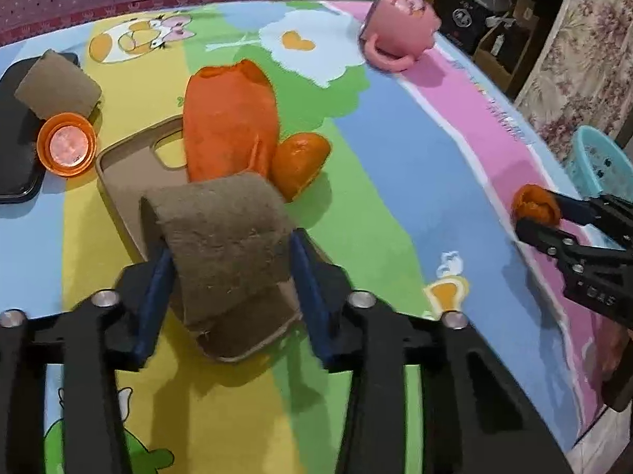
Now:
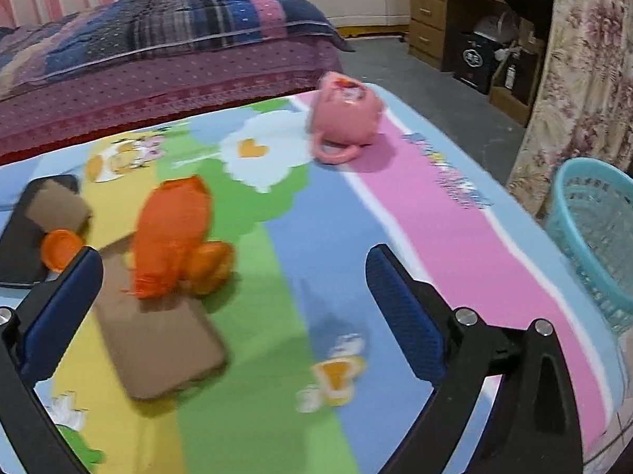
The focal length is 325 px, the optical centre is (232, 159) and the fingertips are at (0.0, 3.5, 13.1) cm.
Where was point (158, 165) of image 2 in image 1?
[186, 46]
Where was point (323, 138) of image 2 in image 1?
[375, 43]
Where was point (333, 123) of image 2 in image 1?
[392, 28]
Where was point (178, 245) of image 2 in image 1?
[252, 135]
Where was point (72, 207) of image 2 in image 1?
[79, 85]
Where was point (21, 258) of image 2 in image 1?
[3, 160]
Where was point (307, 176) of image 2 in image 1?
[365, 77]
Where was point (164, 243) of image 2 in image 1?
[229, 133]
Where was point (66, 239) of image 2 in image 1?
[71, 127]
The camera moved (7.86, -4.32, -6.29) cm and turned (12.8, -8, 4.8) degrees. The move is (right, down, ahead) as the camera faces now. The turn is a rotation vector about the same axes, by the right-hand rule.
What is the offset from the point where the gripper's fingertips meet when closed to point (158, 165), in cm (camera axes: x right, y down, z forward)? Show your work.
In image 1: (186, 46)
Lens distortion: small
With the camera's turn undone = (186, 46) rotated by (-12.8, 8, -4.8) degrees = (227, 126)
Disparity in x = 227 - 158 = 69 px
Pixels from centre = 227 - 232 = -5 px
Depth = (focal length * move right - pixels from centre * move ahead) / disparity = (325 * 7.86 - (-5) * (-6.29)) / 69 = (2554.5 - 31.45) / 69 = 2523.05 / 69 = 36.6 cm
Right of the camera = (x - centre x) * depth / focal length = (158 - 232) * 36.6 / 325 = -8.3 cm
Down from the camera = (y - centre y) * depth / focal length = (165 - 159) * 36.6 / 325 = 0.7 cm
Offset = (right, down, depth) - fingertips = (-8.3, 0.7, 36.6) - (0.0, 3.5, 13.1) = (-8.3, -2.8, 23.5) cm
Between the fingers? no
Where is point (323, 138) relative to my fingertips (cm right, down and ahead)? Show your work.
In image 1: (375, 43)
Lens distortion: too large to triangulate
Depth ~ 34.9 cm
Right of the camera ~ 10.1 cm
Down from the camera ~ -2.3 cm
Offset = (right, down, depth) - fingertips = (10.1, -2.3, 34.9) - (0.0, 3.5, 13.1) = (10.1, -5.8, 21.8) cm
Between the fingers? no
